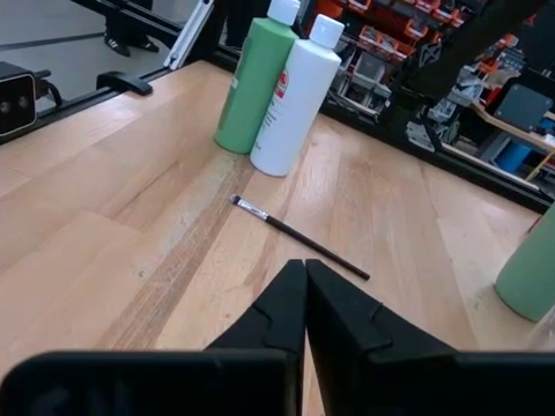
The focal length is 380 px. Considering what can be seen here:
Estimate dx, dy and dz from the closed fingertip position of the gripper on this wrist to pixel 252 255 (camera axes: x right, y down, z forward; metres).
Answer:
(-0.027, 0.019, 0.187)

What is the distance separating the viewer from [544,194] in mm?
699

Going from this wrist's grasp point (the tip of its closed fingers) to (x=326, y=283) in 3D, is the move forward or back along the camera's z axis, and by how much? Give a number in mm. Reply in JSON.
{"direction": "back", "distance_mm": 22}

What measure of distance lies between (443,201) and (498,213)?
0.124 m

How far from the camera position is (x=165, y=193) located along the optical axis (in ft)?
1.040

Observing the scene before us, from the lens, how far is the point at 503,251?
19.05 inches

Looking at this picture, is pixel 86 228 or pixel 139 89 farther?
pixel 139 89

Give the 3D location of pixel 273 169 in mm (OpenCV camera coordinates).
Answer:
(-5, -42, 405)

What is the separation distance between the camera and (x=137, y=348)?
20.0cm

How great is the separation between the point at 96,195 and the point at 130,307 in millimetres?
107

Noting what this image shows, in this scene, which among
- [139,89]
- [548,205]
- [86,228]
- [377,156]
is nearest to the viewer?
[86,228]

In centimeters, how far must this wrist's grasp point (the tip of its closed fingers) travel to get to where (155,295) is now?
15.3

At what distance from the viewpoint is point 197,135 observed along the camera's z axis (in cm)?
42.0

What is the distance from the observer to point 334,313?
73 millimetres

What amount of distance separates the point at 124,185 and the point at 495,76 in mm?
2235

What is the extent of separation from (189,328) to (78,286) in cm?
7.0

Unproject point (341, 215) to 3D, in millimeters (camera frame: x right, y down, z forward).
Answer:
(68, 8, 401)

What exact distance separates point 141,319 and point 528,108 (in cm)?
231.0

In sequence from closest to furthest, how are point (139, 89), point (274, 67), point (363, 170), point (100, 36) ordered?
point (274, 67) → point (139, 89) → point (363, 170) → point (100, 36)

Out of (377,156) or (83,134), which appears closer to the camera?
(83,134)

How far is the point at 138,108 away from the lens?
42.0cm

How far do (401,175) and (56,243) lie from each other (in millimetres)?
471

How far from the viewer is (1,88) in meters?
0.262

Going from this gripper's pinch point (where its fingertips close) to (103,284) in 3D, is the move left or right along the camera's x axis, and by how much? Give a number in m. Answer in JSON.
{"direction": "left", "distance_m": 0.113}

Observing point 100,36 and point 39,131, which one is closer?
point 39,131

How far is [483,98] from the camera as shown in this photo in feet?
6.736

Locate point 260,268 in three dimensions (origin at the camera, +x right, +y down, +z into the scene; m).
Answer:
(-0.013, 0.047, 0.287)
